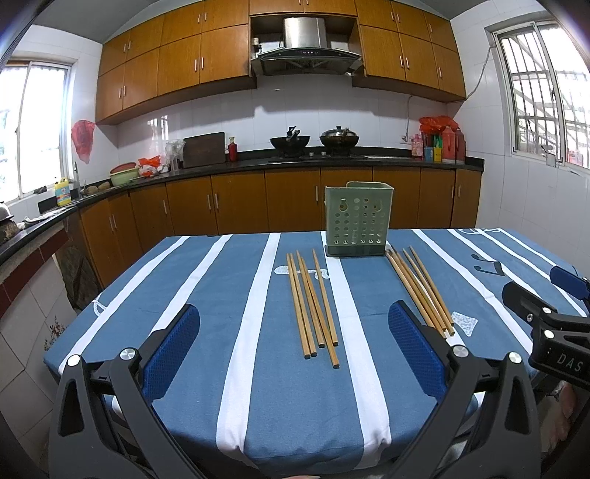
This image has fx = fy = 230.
Which one is closer up, the surface at <176, 291> or the surface at <140, 130>? Reply in plain English. Going with the surface at <176, 291>.
how far is the surface at <381, 318> from the surface at <156, 86> in real life
Measure in centimeters. A rough figure will do. Reply in plain English. Close to 219 cm.
Is the surface at <357, 350> farther from the camera than the surface at <381, 318>, or is it the other way around? Reply in plain English. That would be the surface at <381, 318>.
Give me the depth of the surface at <302, 294>. Measure in centimeters. A rough figure will do. Reply in plain English. 35 cm.
Does the surface at <318, 400> or the surface at <156, 86> sit farther from the camera? Reply in plain English. My answer is the surface at <156, 86>.
How far do you reckon the surface at <318, 400> is from the surface at <302, 294> (centimeters)? A rough figure will do. Reply in plain English. The distance is about 18 cm.
